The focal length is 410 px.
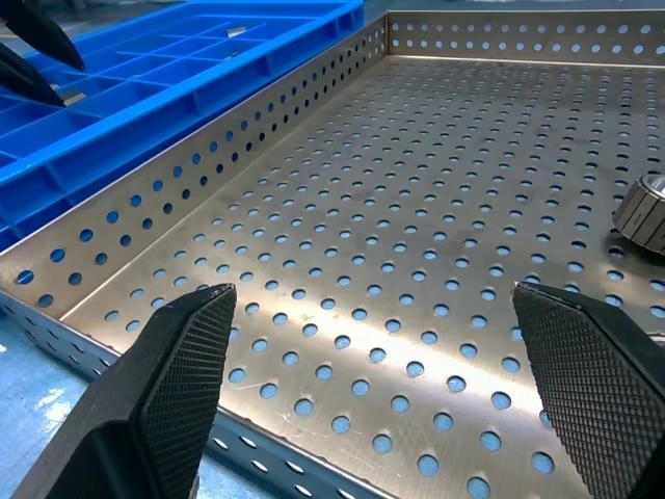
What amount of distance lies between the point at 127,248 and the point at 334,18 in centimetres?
28.2

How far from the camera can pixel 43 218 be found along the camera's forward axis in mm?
203

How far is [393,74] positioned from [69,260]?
33.7cm

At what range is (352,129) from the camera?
0.33 m

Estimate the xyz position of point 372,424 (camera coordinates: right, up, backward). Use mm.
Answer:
(16, -61, -145)

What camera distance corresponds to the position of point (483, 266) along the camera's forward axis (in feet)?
0.64

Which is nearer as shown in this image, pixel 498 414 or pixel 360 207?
pixel 498 414

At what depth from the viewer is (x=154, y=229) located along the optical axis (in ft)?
0.77

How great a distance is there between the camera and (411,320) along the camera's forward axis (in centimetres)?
17.7

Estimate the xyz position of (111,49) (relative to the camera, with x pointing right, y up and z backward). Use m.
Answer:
(-0.230, 0.213, -0.441)

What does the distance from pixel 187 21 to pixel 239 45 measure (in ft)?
0.46

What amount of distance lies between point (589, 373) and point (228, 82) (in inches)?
10.91

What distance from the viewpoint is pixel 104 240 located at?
209mm

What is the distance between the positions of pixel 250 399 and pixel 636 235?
18.4cm

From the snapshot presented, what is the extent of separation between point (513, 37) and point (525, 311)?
39.0 centimetres

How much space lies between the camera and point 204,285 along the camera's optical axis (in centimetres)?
20.9

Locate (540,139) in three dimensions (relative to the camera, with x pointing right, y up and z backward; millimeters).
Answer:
(146, 75, -282)

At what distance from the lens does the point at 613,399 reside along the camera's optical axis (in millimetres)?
68

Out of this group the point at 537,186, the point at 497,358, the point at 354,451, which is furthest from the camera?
the point at 537,186

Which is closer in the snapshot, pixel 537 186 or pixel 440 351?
pixel 440 351

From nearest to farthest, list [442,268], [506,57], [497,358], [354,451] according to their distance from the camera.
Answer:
1. [354,451]
2. [497,358]
3. [442,268]
4. [506,57]

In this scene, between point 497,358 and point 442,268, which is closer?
point 497,358

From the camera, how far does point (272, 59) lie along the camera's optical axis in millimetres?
318
